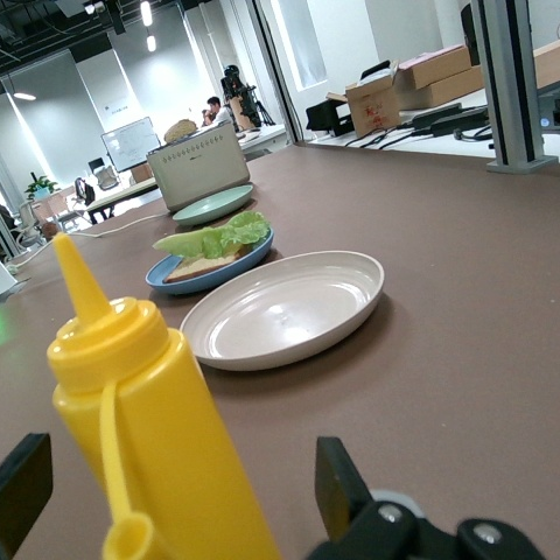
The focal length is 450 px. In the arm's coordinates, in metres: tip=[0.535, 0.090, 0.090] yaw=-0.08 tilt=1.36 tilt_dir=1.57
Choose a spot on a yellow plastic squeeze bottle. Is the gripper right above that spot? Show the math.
Yellow plastic squeeze bottle: pixel (133, 399)
Spot straight below the gripper: (188, 446)
Gap right in the picture ≈ 0.002 m
Gap up in the picture ≈ -0.028 m (measured parallel to the ground, though from here the point appears above the landing spot)
Picture right, in the arm's axes = (cos(yaw), sin(yaw)) = (cos(-0.08), sin(-0.08)) = (0.997, -0.080)
Picture up, in the arm's axes = (-sin(yaw), cos(yaw)) = (0.080, 0.997)
Move = gap right × picture right + gap up × picture up = 0.002 × (0.997, -0.080) + (-0.028) × (0.080, 0.997) = (0.000, -0.028) m
New position = tip + move = (0.535, 0.090) + (0.000, -0.028) = (0.535, 0.062) m
Distance to move = √(0.000² + (-0.028)²) = 0.028 m
Lined up (within 0.02 m)? 0.028 ≥ 0.02, so no
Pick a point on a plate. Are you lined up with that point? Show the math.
Plate: pixel (291, 308)
Spot straight below the gripper: (188, 446)
Gap right in the picture ≈ 0.057 m
Gap up in the picture ≈ 0.273 m
Picture right, in the arm's axes = (cos(yaw), sin(yaw)) = (cos(-0.08), sin(-0.08)) = (0.997, -0.080)
Picture up, in the arm's axes = (-sin(yaw), cos(yaw)) = (0.080, 0.997)
Move = gap right × picture right + gap up × picture up = 0.057 × (0.997, -0.080) + 0.273 × (0.080, 0.997) = (0.079, 0.268) m
New position = tip + move = (0.535, 0.090) + (0.079, 0.268) = (0.614, 0.358) m
Distance to move = √(0.079² + 0.268²) = 0.279 m
Lined up (within 0.02 m)? 0.279 ≥ 0.02, so no
